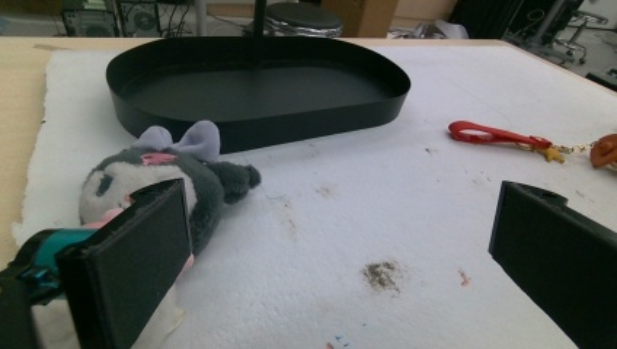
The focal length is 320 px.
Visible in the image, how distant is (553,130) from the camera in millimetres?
392

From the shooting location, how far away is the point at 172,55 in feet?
1.05

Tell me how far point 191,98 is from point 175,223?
239mm

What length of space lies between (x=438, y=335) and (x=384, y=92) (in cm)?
28.0

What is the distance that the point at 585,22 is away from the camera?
2.88 meters

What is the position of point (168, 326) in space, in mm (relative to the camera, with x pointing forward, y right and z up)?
(142, -64, -69)

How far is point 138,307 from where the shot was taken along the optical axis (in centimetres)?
6.7

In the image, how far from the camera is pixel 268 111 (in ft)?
0.99

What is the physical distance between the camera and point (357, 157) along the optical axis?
275 millimetres

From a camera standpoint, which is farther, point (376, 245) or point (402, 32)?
point (402, 32)

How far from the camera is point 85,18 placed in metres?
1.14

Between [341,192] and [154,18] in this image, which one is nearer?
[341,192]

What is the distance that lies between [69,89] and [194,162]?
19.8 cm

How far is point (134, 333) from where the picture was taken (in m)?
0.07

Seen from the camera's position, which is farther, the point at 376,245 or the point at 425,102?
the point at 425,102

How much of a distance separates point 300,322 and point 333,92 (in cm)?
26.0

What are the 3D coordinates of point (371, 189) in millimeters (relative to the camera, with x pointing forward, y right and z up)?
(247, 49, -12)
